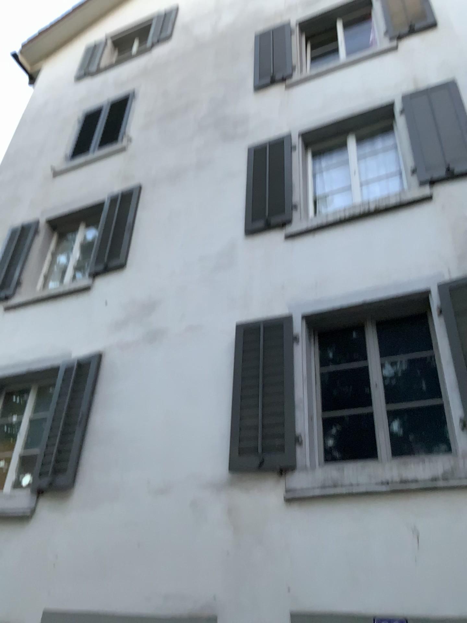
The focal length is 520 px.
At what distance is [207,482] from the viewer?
4.24 m

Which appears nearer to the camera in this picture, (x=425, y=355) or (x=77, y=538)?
(x=425, y=355)

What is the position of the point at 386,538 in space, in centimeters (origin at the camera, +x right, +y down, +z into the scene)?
(101, 152, 342)

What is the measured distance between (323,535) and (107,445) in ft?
7.56

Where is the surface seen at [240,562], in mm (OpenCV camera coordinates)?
(59, 1848, 3756)

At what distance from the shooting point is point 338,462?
3990 mm

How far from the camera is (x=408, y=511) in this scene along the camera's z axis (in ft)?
11.3

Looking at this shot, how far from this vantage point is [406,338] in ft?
14.2

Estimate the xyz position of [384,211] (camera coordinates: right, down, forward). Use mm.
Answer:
(1435, -884, 4938)

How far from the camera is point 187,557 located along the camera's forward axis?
396cm

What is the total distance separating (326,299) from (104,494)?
2.64 metres

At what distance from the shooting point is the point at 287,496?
3828mm

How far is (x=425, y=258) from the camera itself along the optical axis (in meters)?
4.47

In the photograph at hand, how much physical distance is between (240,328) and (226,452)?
1141 millimetres

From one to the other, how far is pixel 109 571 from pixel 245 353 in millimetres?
2090

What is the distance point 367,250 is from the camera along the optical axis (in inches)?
189

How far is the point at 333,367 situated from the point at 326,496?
1.18 meters

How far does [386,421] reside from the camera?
4.04 m

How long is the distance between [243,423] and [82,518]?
170 centimetres
